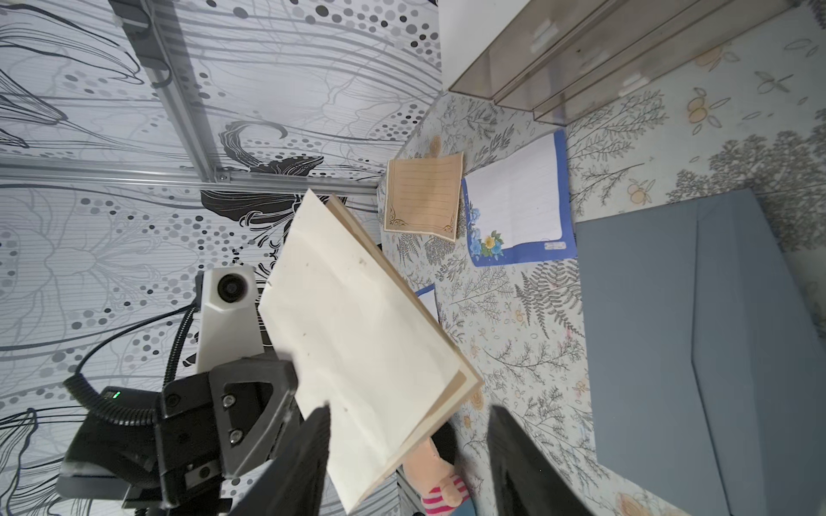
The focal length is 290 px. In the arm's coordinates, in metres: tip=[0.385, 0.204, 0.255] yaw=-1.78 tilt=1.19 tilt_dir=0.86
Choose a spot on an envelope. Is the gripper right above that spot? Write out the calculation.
Envelope: at (707, 353)
Going straight down, the gripper lands at: (738, 341)
Gap right in the picture ≈ -0.016 m
Gap up in the picture ≈ -0.013 m
Picture right, in the arm's axes = (cos(yaw), sin(yaw)) = (cos(-1.78), sin(-1.78)) = (-0.208, -0.978)
Picture up, in the arm's axes = (-sin(yaw), cos(yaw)) = (0.978, -0.208)
Move = gap right × picture right + gap up × picture up = -0.016 × (-0.208, -0.978) + (-0.013) × (0.978, -0.208) = (-0.009, 0.018) m
New position = tip + move = (0.385, 0.204) + (-0.009, 0.018) = (0.376, 0.222) m
Distance to move = √((-0.009)² + 0.018²) = 0.02012 m
Lined up (within 0.02 m)? 0.02012 ≥ 0.02, so no
